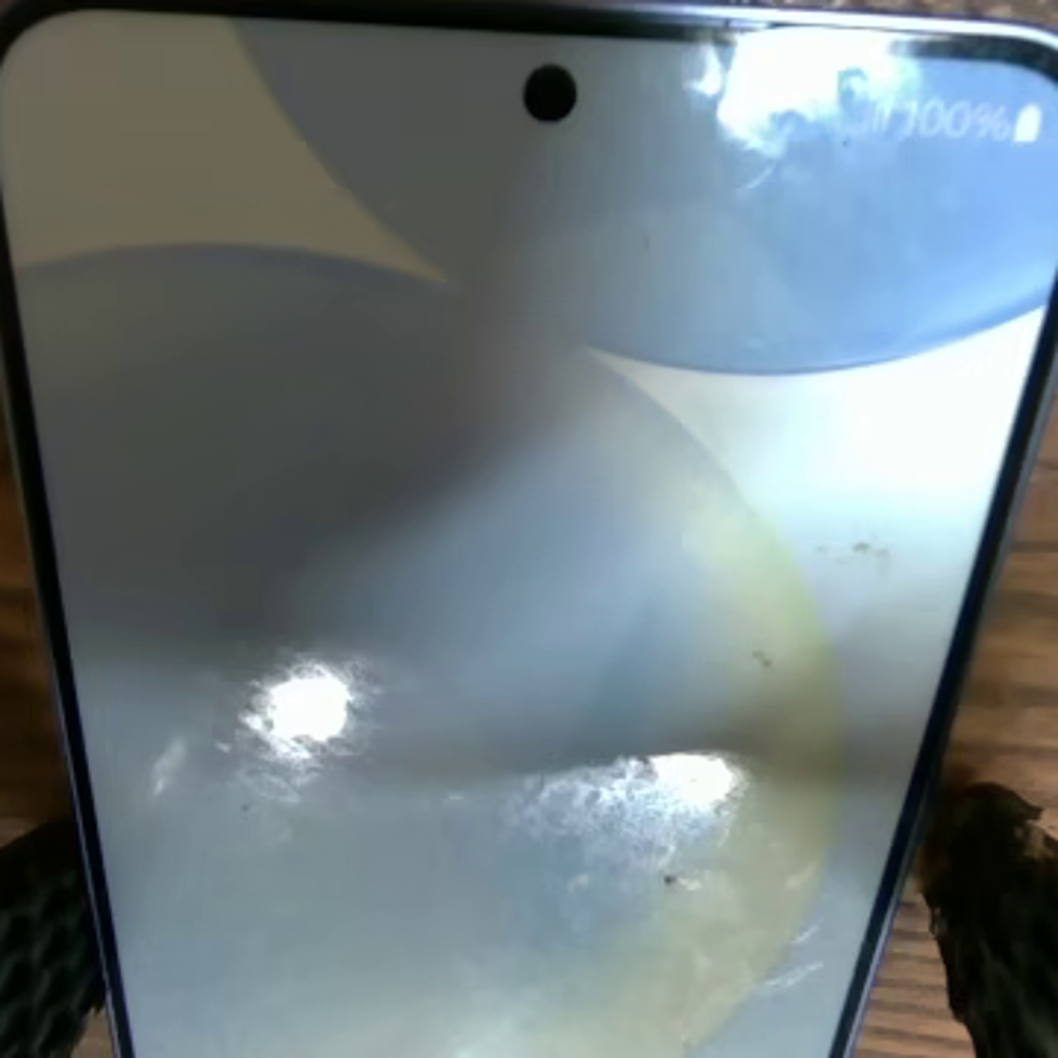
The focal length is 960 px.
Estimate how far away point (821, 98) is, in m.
0.06
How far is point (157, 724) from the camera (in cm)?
8.0
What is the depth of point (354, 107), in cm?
6.2
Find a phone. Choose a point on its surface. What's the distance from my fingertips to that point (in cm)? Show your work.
Where the fingertips would meet: at (486, 869), depth ≈ 9.5 cm
Phone: at (521, 556), depth ≈ 7.4 cm
Ahead = object depth − fingertip depth = 7.4 − 9.5 = -2.1 cm
Right of the fingertips ≈ 0.3 cm
Down from the fingertips ≈ -3.2 cm
Straight-line distance = √(ahead² + right² + down²) = √((-2.1)² + 0.3² + (-3.2)²) = 3.8 cm
